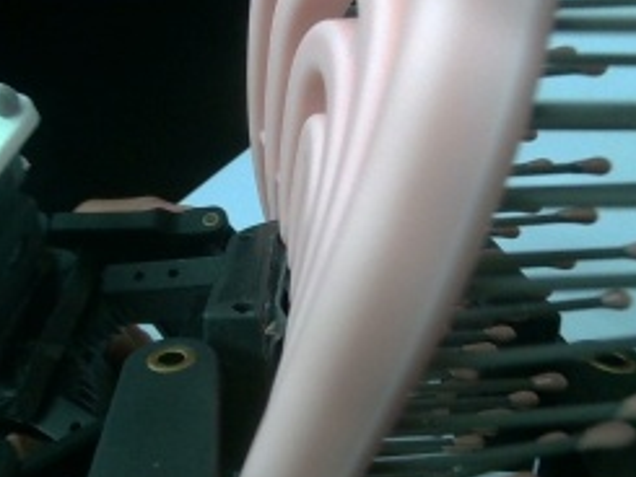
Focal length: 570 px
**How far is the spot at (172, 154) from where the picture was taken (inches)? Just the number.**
44.1

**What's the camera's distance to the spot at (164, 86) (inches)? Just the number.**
41.9

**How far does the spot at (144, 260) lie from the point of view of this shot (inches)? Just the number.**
6.9

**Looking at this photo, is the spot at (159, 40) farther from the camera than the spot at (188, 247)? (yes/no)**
Yes

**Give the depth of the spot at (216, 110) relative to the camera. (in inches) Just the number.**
44.3

